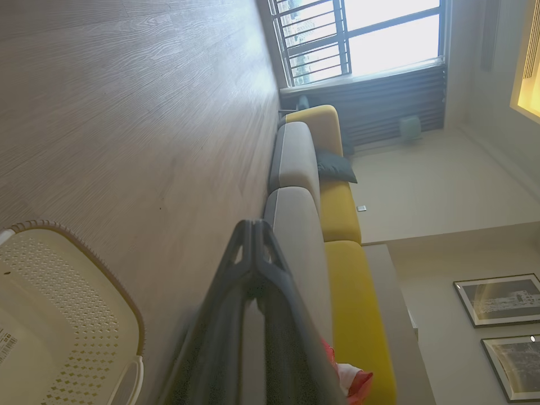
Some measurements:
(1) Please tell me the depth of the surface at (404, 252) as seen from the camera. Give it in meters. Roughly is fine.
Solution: In this image, the depth of the surface at (404, 252) is roughly 2.65 m.
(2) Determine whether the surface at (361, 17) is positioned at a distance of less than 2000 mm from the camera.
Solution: Nope.
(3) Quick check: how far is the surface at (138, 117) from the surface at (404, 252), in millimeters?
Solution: Between the surface at (138, 117) and the surface at (404, 252), the distance is 2603 mm.
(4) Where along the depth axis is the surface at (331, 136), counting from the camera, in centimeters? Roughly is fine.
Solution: Seen from the camera, the surface at (331, 136) lies at a depth of 302 cm.
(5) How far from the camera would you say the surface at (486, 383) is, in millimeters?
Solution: The range from the camera to the surface at (486, 383) is 2067 mm.
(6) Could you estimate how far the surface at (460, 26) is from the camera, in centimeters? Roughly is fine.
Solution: From the lens, the surface at (460, 26) is about 322 cm away.
